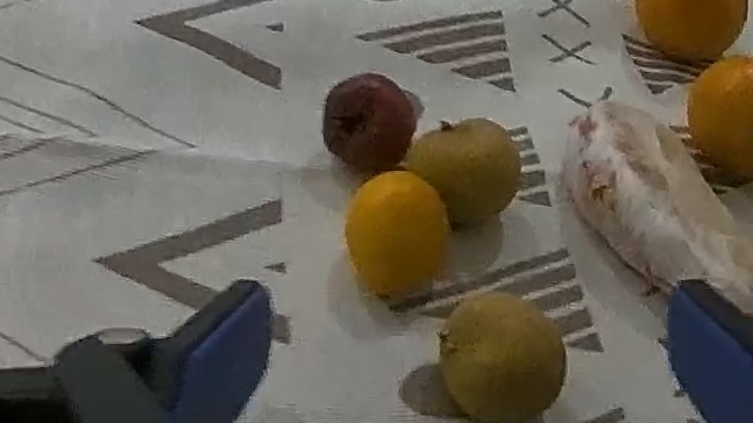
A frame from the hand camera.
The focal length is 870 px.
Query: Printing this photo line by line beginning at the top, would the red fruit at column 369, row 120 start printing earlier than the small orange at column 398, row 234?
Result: yes
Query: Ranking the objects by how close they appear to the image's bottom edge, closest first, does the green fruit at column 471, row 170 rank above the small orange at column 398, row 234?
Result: no
